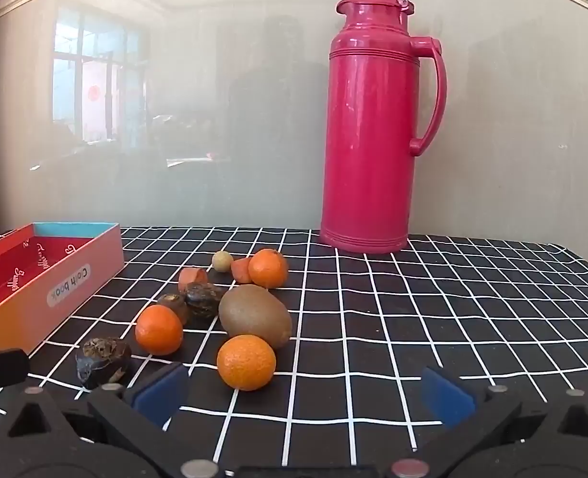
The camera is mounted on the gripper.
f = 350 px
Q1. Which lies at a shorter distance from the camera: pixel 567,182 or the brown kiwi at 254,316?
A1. The brown kiwi at 254,316

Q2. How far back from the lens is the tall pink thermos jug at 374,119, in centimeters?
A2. Around 45.0 cm

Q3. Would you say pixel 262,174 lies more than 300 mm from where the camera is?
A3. Yes

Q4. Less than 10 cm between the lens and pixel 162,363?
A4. No

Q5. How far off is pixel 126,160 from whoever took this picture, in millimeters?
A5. Around 610 mm

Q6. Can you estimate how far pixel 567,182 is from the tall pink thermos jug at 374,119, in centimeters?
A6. Around 44.6 cm

